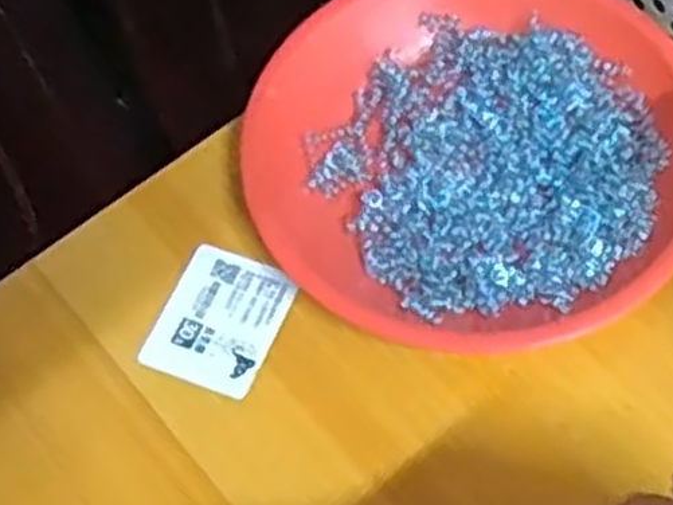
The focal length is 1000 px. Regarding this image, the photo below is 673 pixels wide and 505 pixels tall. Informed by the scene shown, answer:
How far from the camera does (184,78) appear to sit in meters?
0.70

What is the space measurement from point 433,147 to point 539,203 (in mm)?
54

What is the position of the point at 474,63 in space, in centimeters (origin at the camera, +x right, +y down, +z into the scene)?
(6.3, -8.7, 45.5)

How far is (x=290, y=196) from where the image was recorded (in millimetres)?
427

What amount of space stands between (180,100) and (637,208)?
0.40 meters

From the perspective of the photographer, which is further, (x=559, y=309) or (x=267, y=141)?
(x=267, y=141)

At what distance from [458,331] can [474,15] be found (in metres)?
0.17

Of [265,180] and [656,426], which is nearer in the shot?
[656,426]

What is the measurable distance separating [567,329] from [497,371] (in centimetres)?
3.3

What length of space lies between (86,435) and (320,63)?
0.627ft

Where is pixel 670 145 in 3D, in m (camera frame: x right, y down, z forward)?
(0.142, -0.046, 0.418)

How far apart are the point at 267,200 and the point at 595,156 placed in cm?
14.0

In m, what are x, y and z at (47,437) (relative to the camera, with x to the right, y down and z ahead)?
(-0.113, 0.073, 0.399)

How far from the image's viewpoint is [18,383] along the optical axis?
0.41m

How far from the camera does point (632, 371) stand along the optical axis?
0.40 metres

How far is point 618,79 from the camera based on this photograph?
1.436ft

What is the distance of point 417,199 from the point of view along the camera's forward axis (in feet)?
1.38

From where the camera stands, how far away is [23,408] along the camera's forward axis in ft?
1.33

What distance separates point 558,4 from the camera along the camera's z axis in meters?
0.46

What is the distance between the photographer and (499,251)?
1.323ft

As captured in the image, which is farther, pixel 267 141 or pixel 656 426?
pixel 267 141
